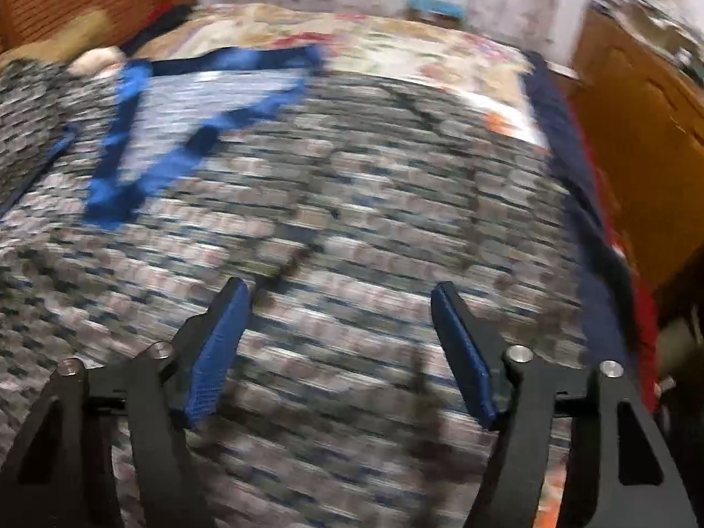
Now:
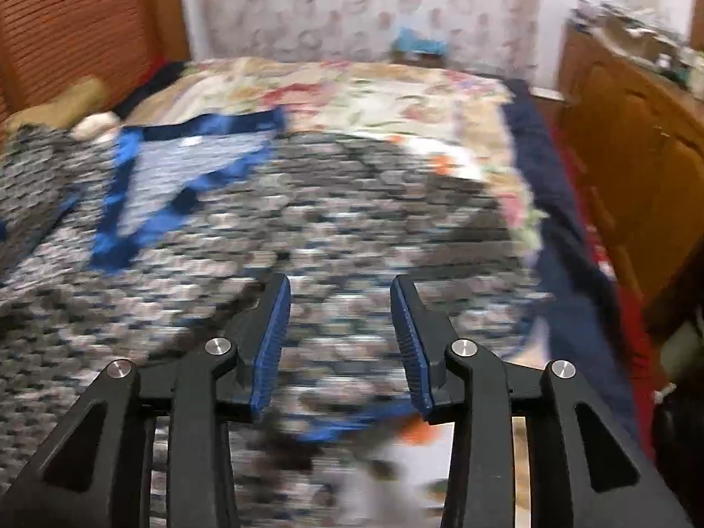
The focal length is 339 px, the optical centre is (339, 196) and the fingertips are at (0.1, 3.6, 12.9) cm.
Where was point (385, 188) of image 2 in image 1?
[446, 141]
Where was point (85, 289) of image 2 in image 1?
[76, 249]
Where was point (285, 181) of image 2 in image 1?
[329, 124]
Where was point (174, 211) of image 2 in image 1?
[188, 153]
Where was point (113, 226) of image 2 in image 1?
[112, 170]
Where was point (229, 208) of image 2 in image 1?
[259, 151]
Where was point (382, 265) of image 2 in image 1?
[454, 230]
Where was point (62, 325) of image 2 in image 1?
[49, 295]
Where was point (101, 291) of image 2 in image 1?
[96, 252]
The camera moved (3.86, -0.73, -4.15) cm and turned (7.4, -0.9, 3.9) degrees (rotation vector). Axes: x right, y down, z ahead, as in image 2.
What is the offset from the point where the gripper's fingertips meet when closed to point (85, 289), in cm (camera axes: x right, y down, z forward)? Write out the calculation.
Same point in image 1: (76, 249)
Lens distortion: too large to triangulate
Depth ≈ 19.4 cm
Right of the camera ≈ -19.1 cm
Down from the camera ≈ 7.0 cm
Offset = (right, down, depth) - fingertips = (-19.1, 7.0, 19.4) - (0.1, 3.6, 12.9) = (-19.2, 3.4, 6.5) cm
Between the fingers? no
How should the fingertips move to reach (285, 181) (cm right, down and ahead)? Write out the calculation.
Same point in image 1: (329, 124)
Lens distortion: small
Without the rotation = (329, 124) rotated by (-7.4, 0.9, -3.9) degrees = (331, 169)
Parallax in x = 331 - 285 = 46 px
Pixels from centre = 331 - 339 = -8 px
Depth = (focal length · move right - pixels from centre · move ahead) / parallax = (339 · 3.86 - (-8) · (-4.15)) / 46 = (1308.54 - 33.2) / 46 = 1275.34 / 46 = 27.7 cm
Right of the camera = (x - centre x) · depth / focal length = (285 - 339) · 27.7 / 339 = -4.4 cm
Down from the camera = (y - centre y) · depth / focal length = (181 - 196) · 27.7 / 339 = -1.2 cm
Offset = (right, down, depth) - fingertips = (-4.4, -1.2, 27.7) - (0.1, 3.6, 12.9) = (-4.5, -4.8, 14.8) cm
Between the fingers? no
